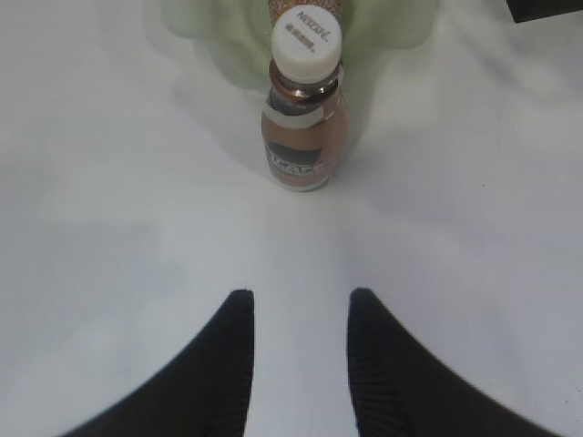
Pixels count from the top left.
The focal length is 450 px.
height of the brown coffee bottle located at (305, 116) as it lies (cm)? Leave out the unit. 16.7
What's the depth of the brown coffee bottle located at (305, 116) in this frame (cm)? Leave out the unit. 24.6
